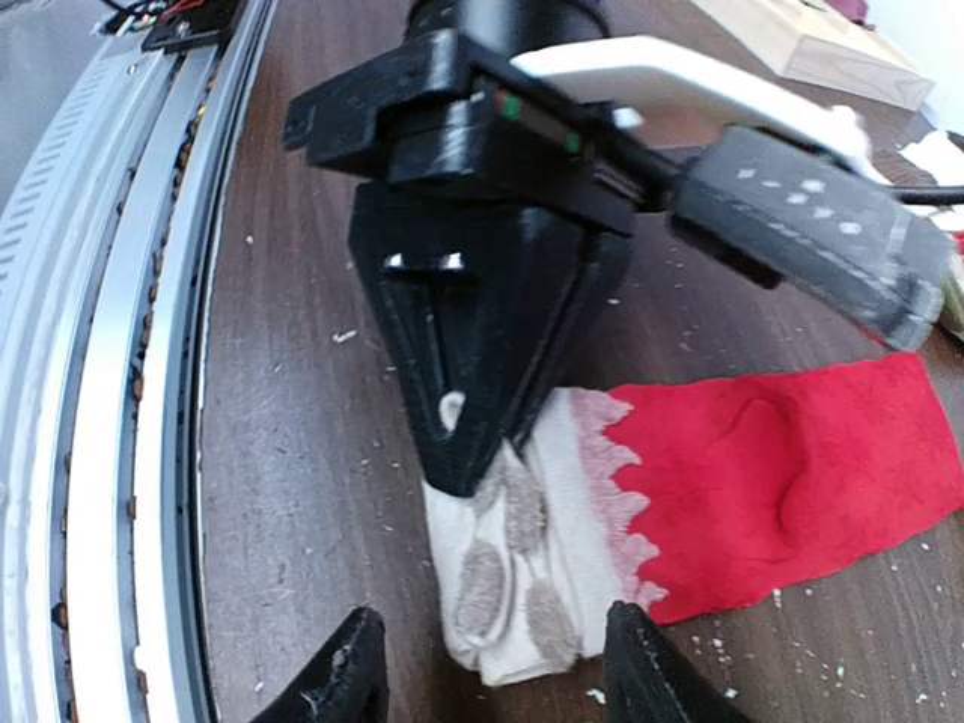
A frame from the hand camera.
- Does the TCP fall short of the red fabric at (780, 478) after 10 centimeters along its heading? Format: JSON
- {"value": false}
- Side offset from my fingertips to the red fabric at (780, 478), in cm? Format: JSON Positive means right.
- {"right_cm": 10.2}
